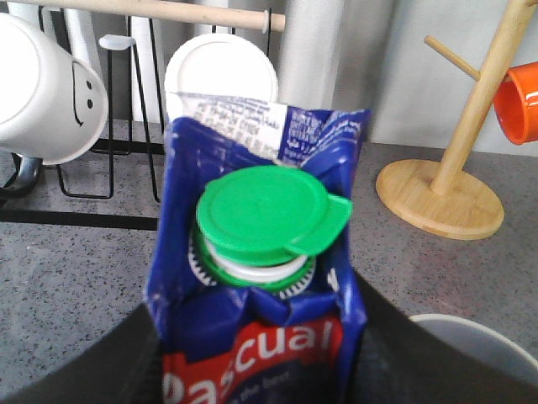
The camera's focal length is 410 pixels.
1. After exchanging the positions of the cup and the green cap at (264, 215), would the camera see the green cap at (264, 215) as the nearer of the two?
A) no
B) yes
A
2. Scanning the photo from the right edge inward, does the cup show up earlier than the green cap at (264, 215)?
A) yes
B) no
B
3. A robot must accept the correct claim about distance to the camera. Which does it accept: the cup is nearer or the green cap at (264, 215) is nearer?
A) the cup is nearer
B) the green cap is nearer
B
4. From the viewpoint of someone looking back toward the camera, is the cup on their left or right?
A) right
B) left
A
